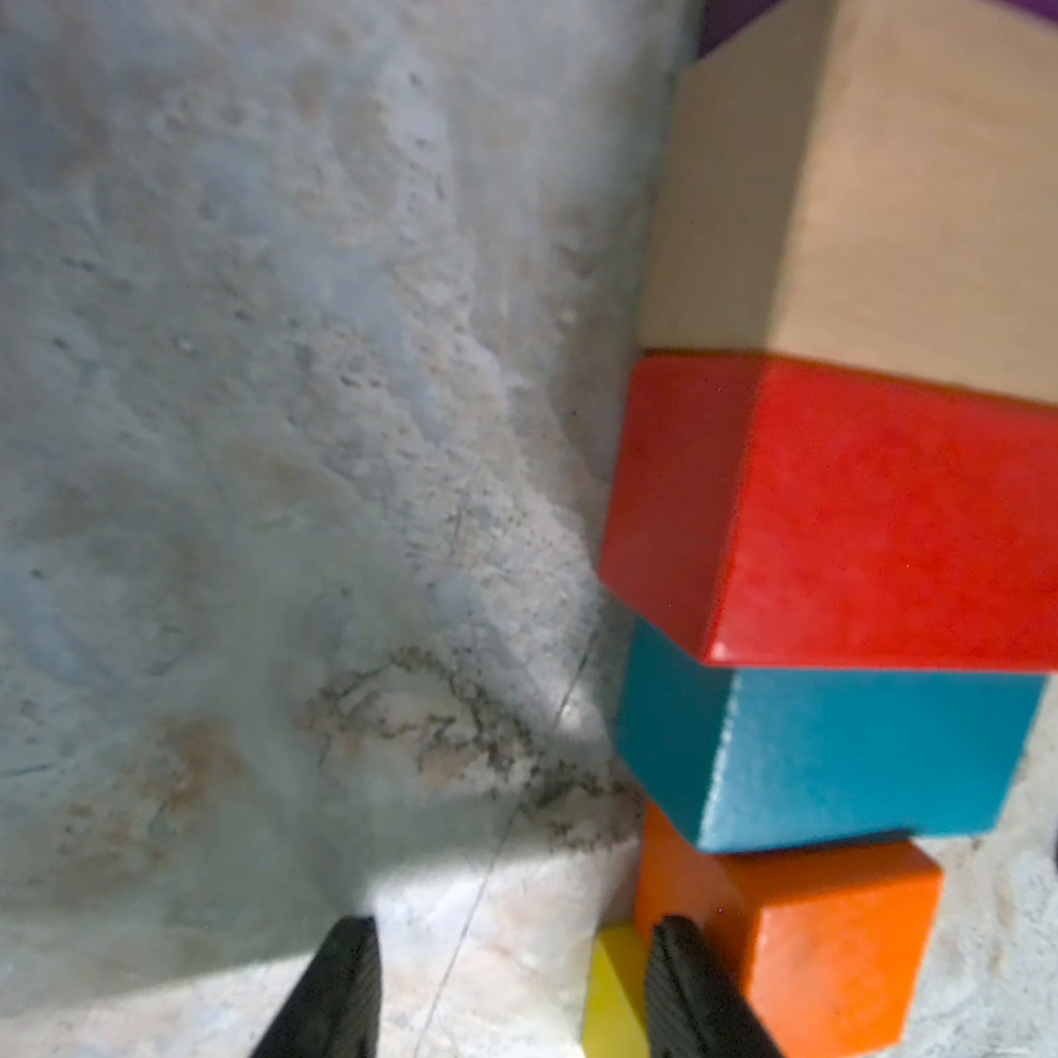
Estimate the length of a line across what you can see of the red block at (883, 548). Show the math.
True size ≈ 2.8 cm
Edges: (863, 667), (913, 383)
Size in the image = √((913 - 863)² + (667 - 383)²) = 288 px
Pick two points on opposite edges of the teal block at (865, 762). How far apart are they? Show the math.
True size ≈ 5.3 cm
Edges: (617, 728), (1008, 782)
Size in the image = √((1008 - 617)² + (782 - 728)²) = 395 px
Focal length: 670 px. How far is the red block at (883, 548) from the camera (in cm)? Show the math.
Distance = focal length · true size / size in the image = 670 · 2.8 / 288 = 6.5 cm
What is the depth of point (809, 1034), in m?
0.09
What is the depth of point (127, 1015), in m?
0.10
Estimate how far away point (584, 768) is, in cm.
10.3
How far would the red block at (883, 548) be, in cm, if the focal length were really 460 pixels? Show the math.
Distance = focal length · true size / size in the image = 460 · 2.8 / 288 = 4.5 cm
